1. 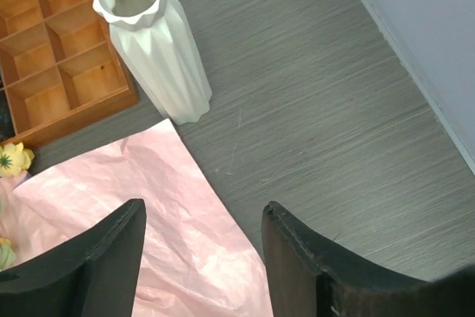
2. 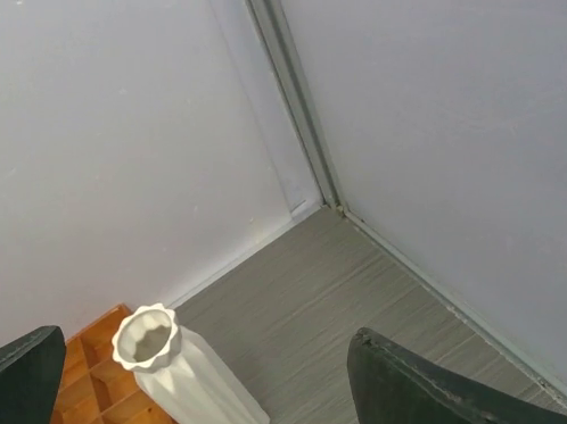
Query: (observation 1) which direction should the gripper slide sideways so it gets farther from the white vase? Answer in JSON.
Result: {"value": "right"}
